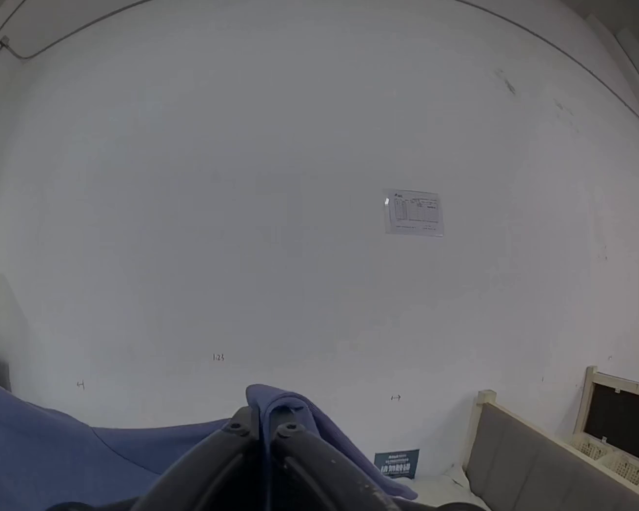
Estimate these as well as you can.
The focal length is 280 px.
Would you say the spot at (x=186, y=417) lies more than 70 in from where the camera is?
=> No.
Looking at this photo, is the spot at (x=338, y=470) farther from the camera than the spot at (x=459, y=430)?
=> No.
Now find how far the spot at (x=186, y=417) is from the spot at (x=459, y=430). In inches, please. A rough figure will do.
=> 41 in.
What's the range from the camera to the spot at (x=157, y=341) in inches? A rough figure will do.
=> 32 in.
What's the z-distance of the spot at (x=369, y=357) from the camera in inches? A rough figure will do.
=> 34 in.
